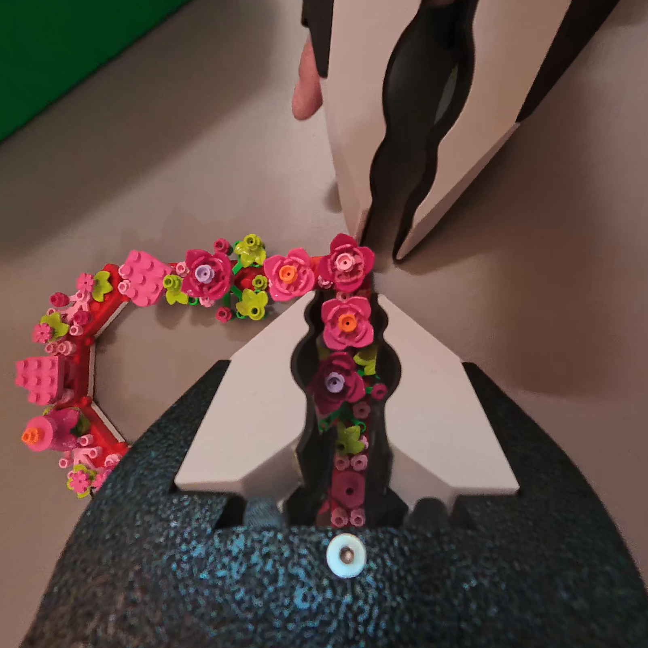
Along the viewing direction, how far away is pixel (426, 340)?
101 millimeters
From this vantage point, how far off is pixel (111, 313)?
174 millimeters
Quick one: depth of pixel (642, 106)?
136 millimeters
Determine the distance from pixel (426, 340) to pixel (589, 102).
141 millimeters
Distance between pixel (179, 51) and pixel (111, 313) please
148 millimeters
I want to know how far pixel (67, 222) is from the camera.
196 millimeters
